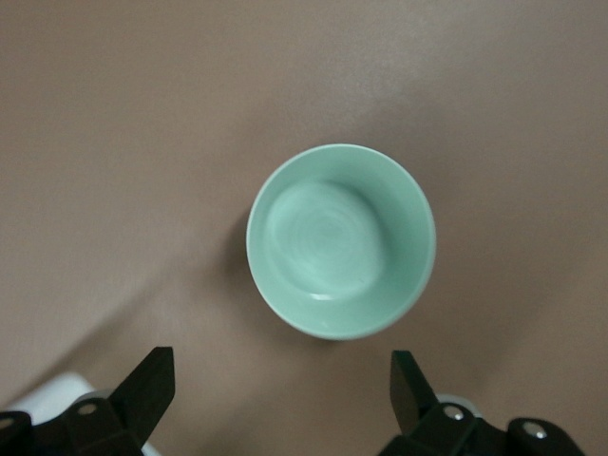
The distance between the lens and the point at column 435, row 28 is 0.28 meters.
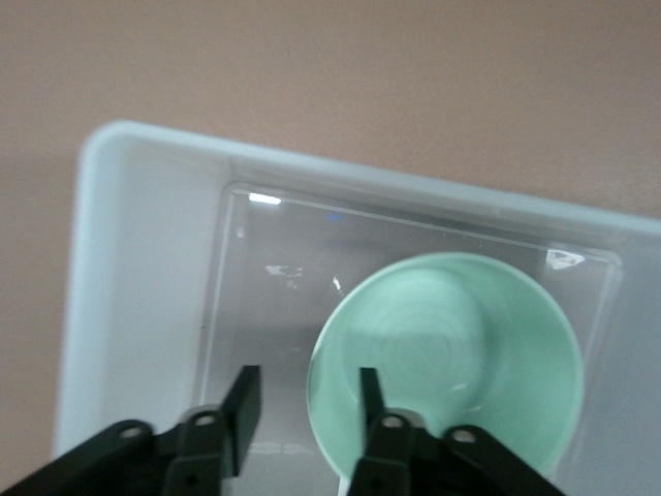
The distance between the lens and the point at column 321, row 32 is 0.21 meters.
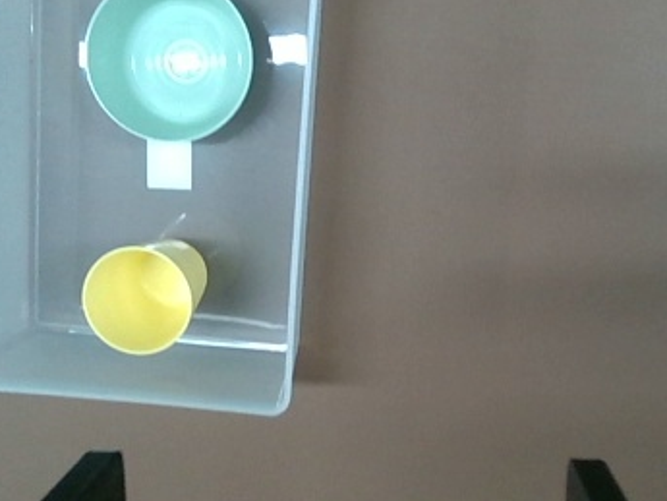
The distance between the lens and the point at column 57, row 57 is 0.59 meters.
